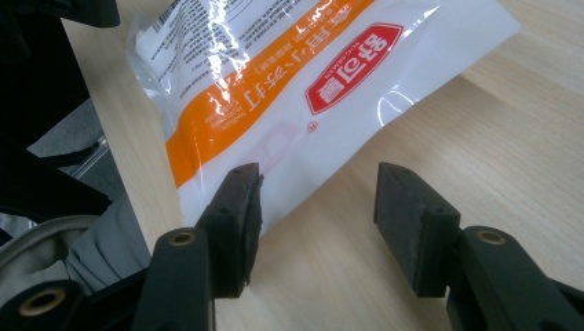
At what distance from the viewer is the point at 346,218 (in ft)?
0.422

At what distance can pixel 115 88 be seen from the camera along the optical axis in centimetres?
22.8

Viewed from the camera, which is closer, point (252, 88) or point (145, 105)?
point (252, 88)

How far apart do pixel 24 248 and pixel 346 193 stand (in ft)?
1.041

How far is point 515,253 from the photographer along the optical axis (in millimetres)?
60

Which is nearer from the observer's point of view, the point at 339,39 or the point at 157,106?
the point at 339,39

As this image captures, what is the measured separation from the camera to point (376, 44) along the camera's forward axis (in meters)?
0.119

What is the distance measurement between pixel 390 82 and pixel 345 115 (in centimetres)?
2.0

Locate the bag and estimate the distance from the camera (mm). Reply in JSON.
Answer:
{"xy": [289, 83], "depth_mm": 143}

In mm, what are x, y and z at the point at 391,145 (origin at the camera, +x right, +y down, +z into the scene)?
(45, -9, 132)

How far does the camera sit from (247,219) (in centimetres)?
7.8

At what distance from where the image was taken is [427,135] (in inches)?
5.02

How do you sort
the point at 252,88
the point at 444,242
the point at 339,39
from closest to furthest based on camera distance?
the point at 444,242 → the point at 339,39 → the point at 252,88

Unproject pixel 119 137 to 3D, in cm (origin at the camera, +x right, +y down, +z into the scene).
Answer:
(-11.9, -2.0, 20.6)

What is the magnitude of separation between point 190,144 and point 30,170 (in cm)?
26.4

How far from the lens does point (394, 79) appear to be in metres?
0.109

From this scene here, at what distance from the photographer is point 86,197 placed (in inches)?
14.20

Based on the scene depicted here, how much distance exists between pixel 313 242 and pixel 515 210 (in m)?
0.076
